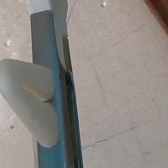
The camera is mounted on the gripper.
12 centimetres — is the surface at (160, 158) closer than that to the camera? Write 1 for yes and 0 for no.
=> 0
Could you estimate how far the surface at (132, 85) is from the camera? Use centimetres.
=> approximately 21.8 centimetres
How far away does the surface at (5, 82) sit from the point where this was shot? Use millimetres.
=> approximately 78 millimetres
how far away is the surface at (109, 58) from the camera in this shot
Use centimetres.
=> approximately 20.9 centimetres
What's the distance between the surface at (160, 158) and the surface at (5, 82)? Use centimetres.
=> approximately 19.0 centimetres
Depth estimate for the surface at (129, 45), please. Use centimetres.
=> approximately 20.7 centimetres
